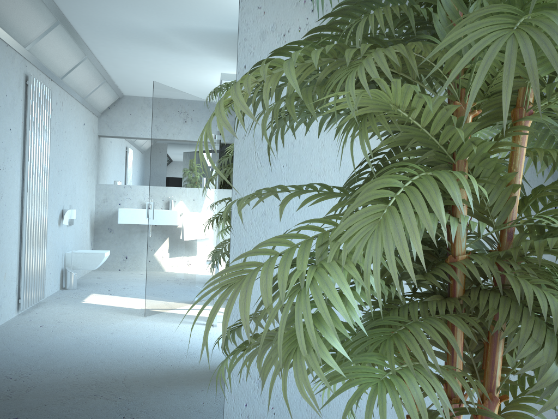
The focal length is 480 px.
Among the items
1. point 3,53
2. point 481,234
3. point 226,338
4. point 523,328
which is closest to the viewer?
point 523,328

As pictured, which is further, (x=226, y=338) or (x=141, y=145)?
(x=141, y=145)

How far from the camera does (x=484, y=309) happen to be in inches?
30.0

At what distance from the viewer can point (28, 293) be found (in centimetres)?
177

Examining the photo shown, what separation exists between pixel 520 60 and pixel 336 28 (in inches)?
16.6

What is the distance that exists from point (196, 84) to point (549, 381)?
157 cm

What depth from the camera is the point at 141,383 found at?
1.84 meters

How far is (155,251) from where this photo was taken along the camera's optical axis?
1.84 metres

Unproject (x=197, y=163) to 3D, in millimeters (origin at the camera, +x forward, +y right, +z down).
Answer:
(1862, -314, -175)

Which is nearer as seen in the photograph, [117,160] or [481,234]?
[481,234]

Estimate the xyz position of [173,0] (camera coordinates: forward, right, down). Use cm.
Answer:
(184, -40, -80)

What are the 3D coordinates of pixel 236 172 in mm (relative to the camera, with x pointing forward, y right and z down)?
(1869, -165, -144)

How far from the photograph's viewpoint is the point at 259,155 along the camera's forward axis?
1.88 metres

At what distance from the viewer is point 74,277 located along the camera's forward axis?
180 centimetres

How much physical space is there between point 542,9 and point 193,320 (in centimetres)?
156

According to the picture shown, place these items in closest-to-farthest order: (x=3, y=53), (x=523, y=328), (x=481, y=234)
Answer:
1. (x=523, y=328)
2. (x=481, y=234)
3. (x=3, y=53)

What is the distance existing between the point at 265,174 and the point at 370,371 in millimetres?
1283

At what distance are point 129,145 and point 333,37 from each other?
1.14 metres

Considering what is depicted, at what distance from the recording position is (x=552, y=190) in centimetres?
96

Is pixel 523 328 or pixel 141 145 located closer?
pixel 523 328

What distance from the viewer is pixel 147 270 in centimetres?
184

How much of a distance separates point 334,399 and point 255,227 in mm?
762

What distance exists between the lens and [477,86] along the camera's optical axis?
0.48 metres
